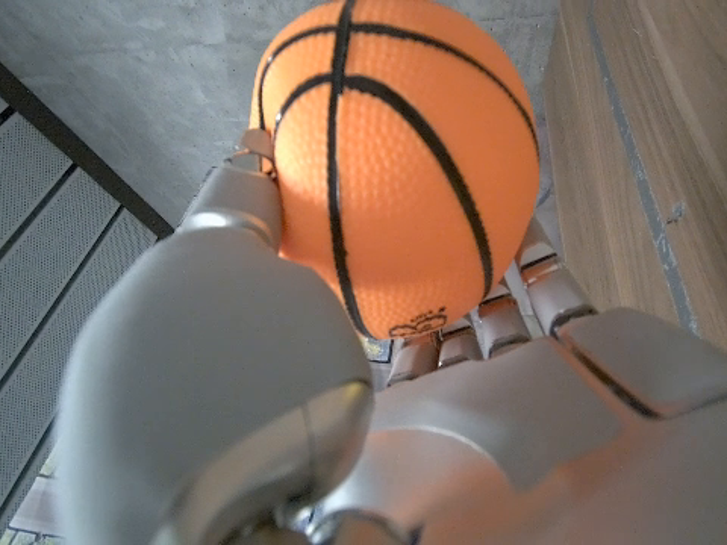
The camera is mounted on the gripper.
Q: how far away is point (680,138) from the camera in this shot
A: 25.9 centimeters.
Q: Checking: how far is point (50,404) from my camera right now?
A: 122.1 centimeters.
Q: Tell me if point (582,26) is farther away than point (100,277).
A: No.
Q: From where the camera is, is point (235,106) the more distant one compared to point (71,191)?
A: No.
Q: i need the depth for point (583,230)
A: 47.3 centimeters.
Q: Checking: how far is point (583,230) from point (680,138)?
A: 22.7 centimeters.
